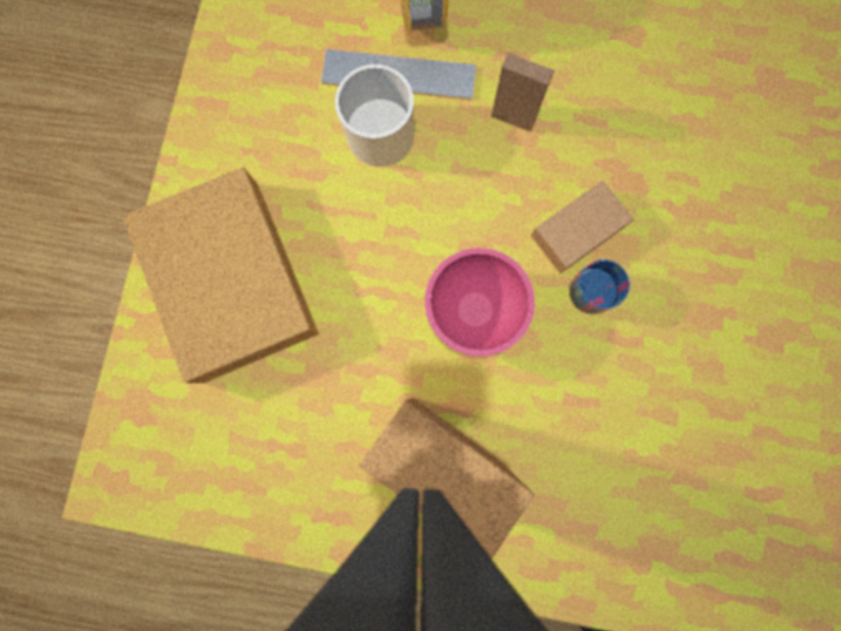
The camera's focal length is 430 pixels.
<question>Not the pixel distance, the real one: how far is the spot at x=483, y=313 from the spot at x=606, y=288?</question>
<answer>10.1 centimetres</answer>
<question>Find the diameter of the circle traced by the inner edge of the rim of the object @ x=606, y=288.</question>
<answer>3.6 centimetres</answer>
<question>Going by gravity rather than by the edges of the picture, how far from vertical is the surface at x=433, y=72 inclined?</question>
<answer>90°</answer>
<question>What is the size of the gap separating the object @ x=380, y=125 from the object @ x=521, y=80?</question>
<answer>6.6 centimetres</answer>
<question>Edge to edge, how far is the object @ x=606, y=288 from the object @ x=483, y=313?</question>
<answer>3.7 centimetres</answer>
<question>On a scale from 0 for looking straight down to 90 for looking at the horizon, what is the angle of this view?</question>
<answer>10°</answer>
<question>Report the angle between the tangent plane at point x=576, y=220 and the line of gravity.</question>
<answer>90°</answer>
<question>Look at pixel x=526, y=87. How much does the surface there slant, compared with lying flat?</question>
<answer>90°</answer>
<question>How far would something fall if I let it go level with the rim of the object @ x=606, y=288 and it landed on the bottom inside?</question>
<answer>2.1 centimetres</answer>
